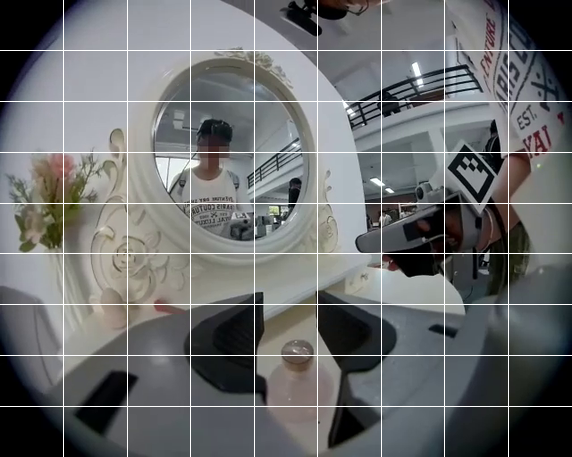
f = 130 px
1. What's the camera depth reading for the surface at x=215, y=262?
23.8 cm
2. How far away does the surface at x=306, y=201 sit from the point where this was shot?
42.3 cm
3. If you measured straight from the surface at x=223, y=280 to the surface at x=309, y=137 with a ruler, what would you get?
52.9 cm
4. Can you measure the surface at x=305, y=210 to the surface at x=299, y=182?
11.6 cm
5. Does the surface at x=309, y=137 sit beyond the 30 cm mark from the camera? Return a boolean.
True
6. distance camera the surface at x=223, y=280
25.2 cm
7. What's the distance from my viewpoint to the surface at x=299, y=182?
45.7 cm
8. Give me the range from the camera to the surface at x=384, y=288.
36.3 cm
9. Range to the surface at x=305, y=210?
40.9 cm
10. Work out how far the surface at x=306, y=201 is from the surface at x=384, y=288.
38.5 cm
